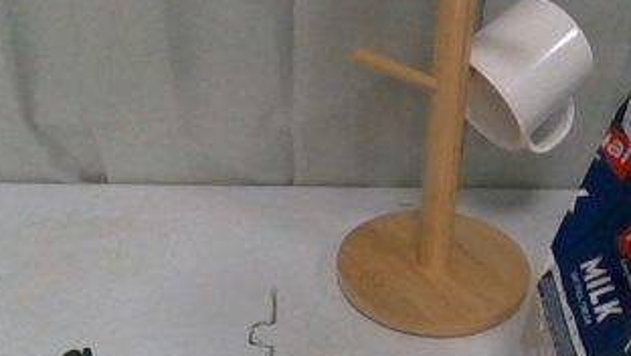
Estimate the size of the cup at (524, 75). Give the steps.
Actual span ≈ 9.1 cm
Endpoints: (501, 147), (549, 1)
Span in the image = √((549 - 501)² + (147 - 1)²) = 154 px
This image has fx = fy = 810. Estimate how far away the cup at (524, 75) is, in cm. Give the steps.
Distance = focal length × actual span / span in the image = 810 × 9.1 / 154 = 47.9 cm
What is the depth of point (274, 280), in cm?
53.2
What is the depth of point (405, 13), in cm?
52.5
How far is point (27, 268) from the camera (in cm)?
53.8
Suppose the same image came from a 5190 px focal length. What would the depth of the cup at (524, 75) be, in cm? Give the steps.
Distance = focal length × actual span / span in the image = 5190 × 9.1 / 154 = 306.7 cm
